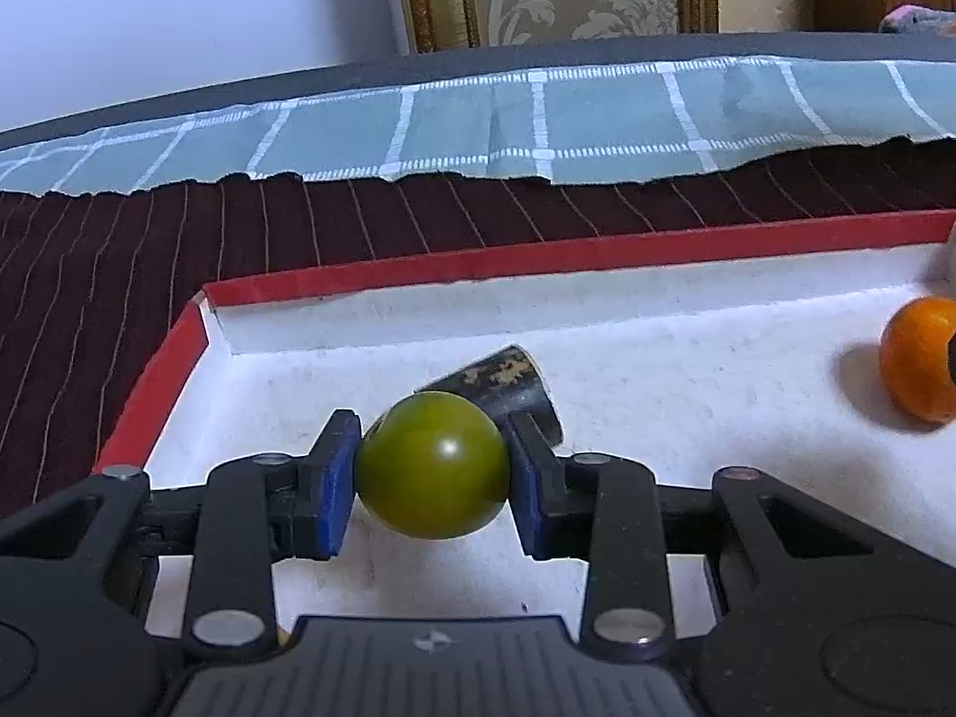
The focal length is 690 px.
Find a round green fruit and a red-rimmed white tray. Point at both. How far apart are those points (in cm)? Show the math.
Round green fruit: at (434, 456), depth: about 12.9 cm
Red-rimmed white tray: at (688, 354), depth: about 22.8 cm
Offset across the image: about 9.0 cm
Depth offset = 22.8 - 12.9 = 9.9 cm
Total distance = sqrt(offset across the image^2 + depth offset^2) = sqrt(9.0^2 + 9.9^2) = 13.4 cm
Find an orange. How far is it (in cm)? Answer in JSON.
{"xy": [916, 337], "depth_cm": 17.6}
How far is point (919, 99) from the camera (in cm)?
37.4
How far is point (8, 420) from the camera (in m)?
0.250
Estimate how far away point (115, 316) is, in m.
0.300
